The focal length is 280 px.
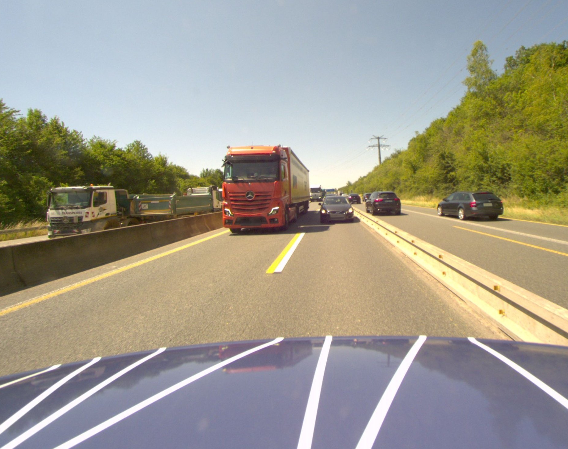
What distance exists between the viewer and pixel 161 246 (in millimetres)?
10491

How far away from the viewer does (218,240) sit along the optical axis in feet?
38.3

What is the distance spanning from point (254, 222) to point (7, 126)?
37.6 meters

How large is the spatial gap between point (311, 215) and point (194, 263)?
14628 millimetres

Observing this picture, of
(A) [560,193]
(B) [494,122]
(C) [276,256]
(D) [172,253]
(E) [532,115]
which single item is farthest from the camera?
(B) [494,122]

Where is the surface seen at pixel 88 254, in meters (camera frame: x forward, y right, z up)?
(7.83, -4.68, -0.67)

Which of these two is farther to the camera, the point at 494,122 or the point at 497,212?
the point at 494,122

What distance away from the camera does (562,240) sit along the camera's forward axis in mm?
7282

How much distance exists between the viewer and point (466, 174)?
915 inches

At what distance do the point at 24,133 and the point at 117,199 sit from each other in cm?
2910

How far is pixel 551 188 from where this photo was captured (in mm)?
13331

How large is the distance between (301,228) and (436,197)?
931 inches

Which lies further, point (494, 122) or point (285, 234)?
point (494, 122)

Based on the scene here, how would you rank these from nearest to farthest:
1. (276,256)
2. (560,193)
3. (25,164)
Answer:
(276,256) → (560,193) → (25,164)

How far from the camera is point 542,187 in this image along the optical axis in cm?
1387

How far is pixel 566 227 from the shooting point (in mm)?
9374

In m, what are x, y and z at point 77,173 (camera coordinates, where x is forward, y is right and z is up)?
(40.57, -26.20, 6.92)

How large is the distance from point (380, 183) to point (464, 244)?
63758 millimetres

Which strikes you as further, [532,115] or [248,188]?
[532,115]

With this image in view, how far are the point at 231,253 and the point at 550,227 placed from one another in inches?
479

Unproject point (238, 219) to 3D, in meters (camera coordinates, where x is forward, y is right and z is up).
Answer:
(11.59, -1.72, 0.25)

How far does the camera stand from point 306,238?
10698mm

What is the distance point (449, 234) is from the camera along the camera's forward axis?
9476mm
